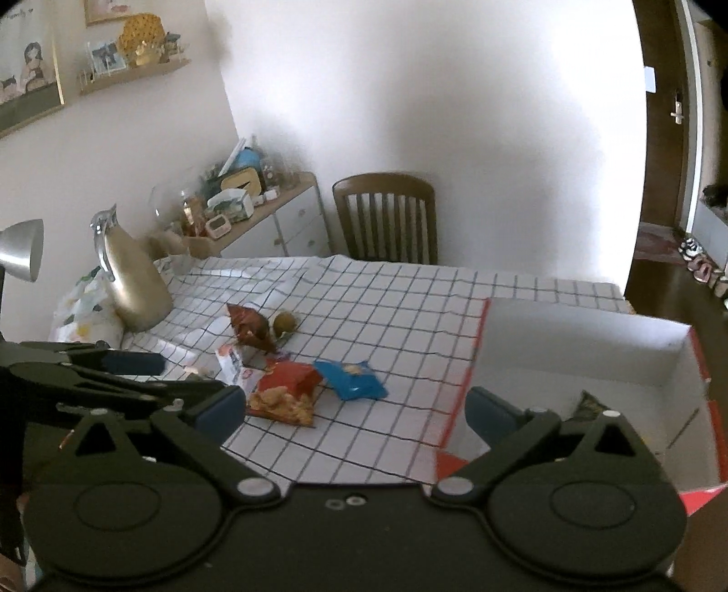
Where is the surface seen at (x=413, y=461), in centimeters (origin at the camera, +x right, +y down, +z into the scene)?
(6.1, 16.6, 34.9)

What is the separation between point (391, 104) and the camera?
1.04 meters

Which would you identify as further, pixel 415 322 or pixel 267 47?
pixel 267 47

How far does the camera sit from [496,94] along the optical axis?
2.874 feet

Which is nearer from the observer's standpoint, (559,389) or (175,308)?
(559,389)

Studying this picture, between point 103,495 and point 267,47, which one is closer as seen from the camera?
point 103,495

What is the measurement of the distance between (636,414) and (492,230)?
39.56 inches

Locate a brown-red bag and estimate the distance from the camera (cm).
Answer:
(248, 326), 49.7 cm

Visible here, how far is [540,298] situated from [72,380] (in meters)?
0.61

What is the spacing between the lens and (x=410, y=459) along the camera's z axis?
35.2cm

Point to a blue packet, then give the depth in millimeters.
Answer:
[353, 380], 406 millimeters

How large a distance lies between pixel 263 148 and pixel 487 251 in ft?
3.45

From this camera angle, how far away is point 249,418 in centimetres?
44.0

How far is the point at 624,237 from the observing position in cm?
95.4

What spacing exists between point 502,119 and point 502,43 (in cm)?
27.6

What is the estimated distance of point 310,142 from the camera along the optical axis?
1.25 m

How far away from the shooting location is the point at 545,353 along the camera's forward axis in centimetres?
38.2

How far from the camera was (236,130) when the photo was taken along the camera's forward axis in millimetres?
1322

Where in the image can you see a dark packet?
[589, 403]

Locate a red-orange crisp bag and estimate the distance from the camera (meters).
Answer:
(287, 392), 0.402 meters

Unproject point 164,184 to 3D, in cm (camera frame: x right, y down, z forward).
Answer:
(-67.0, -44.3, 97.6)

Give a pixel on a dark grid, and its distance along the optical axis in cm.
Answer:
(410, 310), 56.7 cm
